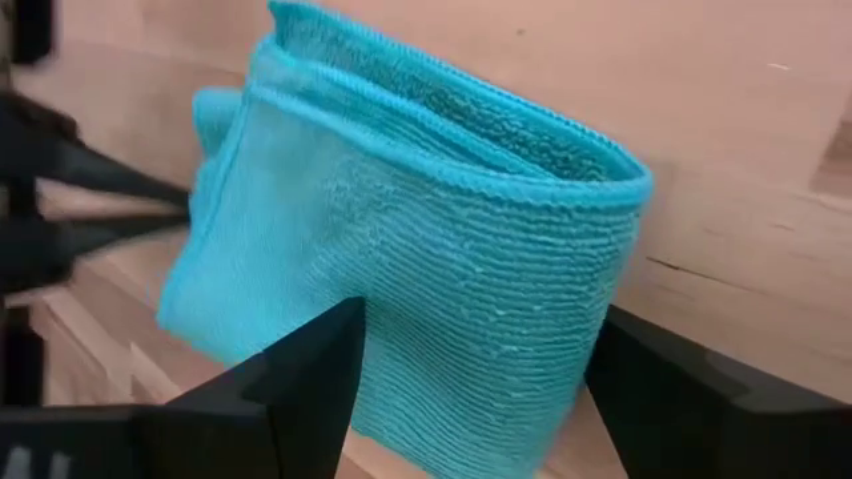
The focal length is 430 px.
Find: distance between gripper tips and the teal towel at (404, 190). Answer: 3.7 centimetres.
